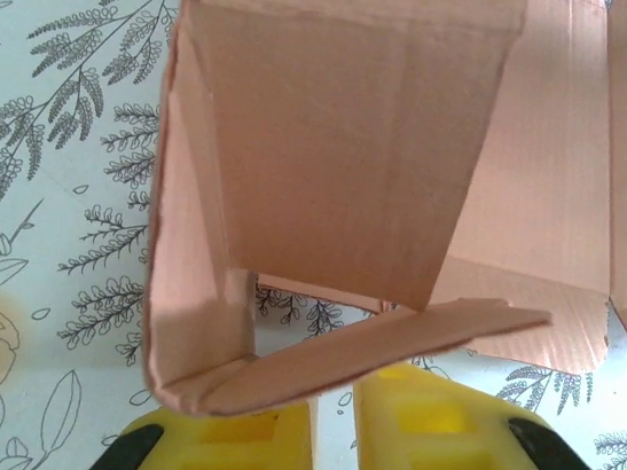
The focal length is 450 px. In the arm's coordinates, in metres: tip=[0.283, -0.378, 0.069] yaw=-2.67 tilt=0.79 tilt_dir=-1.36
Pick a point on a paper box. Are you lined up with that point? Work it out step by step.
Paper box: pixel (397, 111)
Where the gripper would land if lowered straight down: (297, 367)
Gap right in the image: about -0.005 m (as if seen from straight overhead; perspective puts the point's pixel right of the landing spot)
Gap up in the image: about 0.033 m
Image right, in the arm's axes = (cos(yaw), sin(yaw)) = (cos(-2.67), sin(-2.67)) = (-0.891, -0.454)
Image up, in the arm's axes = (-sin(yaw), cos(yaw)) = (0.454, -0.891)
Move = gap right * image right + gap up * image up = -0.005 * (-0.891, -0.454) + 0.033 * (0.454, -0.891) = (0.019, -0.027) m
Target = tip + move = (0.283, -0.378) + (0.019, -0.027) = (0.302, -0.405) m
Distance to move = sqrt(0.019^2 + (-0.027)^2) = 0.033 m
Lined up (within 0.02 m)? 0.033 >= 0.02, so no
